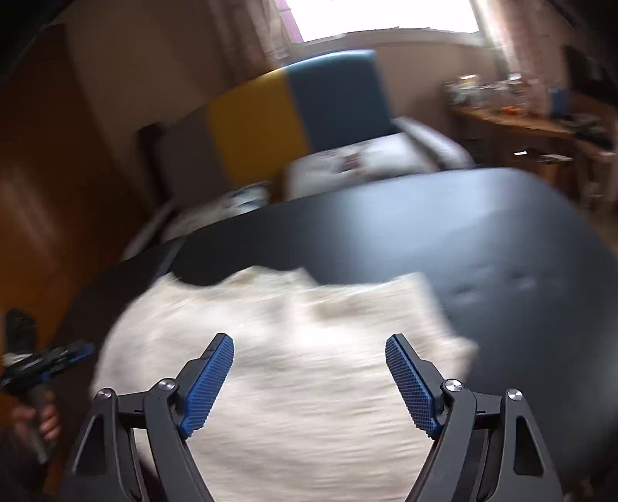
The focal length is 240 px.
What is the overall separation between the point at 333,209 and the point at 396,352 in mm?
329

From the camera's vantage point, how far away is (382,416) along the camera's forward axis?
0.147 metres

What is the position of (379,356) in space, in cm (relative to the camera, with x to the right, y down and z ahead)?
(6.2, 7.7, 18.7)

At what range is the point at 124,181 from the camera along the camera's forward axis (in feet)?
3.402

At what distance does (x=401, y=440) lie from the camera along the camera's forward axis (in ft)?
0.417

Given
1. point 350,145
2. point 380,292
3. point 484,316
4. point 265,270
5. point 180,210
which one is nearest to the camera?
point 484,316

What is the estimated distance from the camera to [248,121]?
2.608ft

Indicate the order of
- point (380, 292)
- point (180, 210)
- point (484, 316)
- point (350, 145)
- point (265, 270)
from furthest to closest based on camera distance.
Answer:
point (180, 210)
point (350, 145)
point (265, 270)
point (380, 292)
point (484, 316)

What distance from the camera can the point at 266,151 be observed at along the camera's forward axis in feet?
2.823

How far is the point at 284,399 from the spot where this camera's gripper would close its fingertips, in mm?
92

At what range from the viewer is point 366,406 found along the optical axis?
0.514 ft

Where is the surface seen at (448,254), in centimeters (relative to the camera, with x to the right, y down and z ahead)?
(16.9, -1.6, 24.6)

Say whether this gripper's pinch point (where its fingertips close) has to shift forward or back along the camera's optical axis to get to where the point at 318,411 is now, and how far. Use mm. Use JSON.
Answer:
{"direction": "forward", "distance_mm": 34}

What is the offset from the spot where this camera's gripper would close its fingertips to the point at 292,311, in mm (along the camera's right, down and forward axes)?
(-17, 11, 124)

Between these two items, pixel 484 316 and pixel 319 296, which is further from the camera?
pixel 319 296

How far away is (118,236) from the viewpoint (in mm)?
1001

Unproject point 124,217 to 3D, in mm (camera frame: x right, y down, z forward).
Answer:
(-1065, -289, 1044)

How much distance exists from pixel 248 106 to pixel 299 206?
0.653 meters

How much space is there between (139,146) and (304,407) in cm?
141.5

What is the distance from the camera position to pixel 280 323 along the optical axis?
24.4 centimetres

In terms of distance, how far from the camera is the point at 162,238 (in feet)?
2.852

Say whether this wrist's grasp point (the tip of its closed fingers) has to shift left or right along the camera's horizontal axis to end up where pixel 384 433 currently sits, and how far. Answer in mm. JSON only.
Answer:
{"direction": "right", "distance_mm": 56}

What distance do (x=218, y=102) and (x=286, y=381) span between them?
1033mm

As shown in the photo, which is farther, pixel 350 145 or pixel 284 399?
pixel 350 145

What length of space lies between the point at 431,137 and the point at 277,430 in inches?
30.11

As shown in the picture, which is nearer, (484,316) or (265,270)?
(484,316)

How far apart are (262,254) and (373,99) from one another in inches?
30.75
